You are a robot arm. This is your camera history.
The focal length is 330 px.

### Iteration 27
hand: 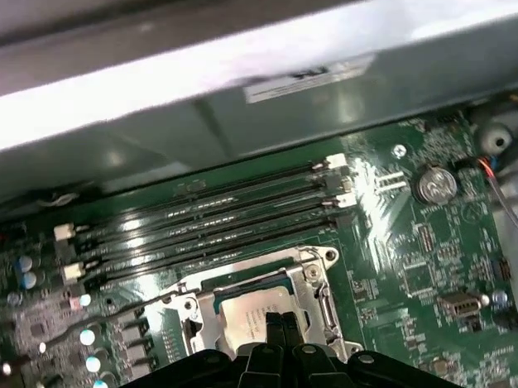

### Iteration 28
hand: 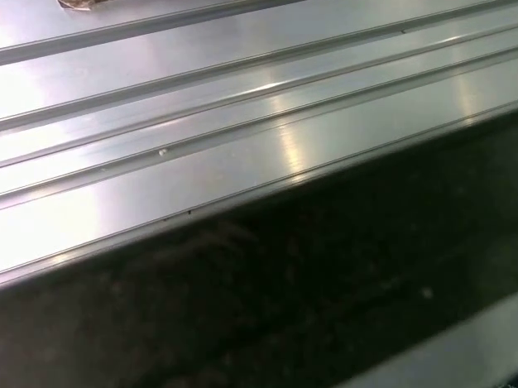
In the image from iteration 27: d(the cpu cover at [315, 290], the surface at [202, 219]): 73mm.
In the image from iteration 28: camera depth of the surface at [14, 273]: 168mm.
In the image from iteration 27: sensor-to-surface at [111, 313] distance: 180mm.
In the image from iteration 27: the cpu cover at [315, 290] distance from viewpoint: 177mm.
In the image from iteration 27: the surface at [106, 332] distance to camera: 180mm.
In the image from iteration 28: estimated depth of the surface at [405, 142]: 214mm.
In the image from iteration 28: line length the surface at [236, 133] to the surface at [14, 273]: 142mm.
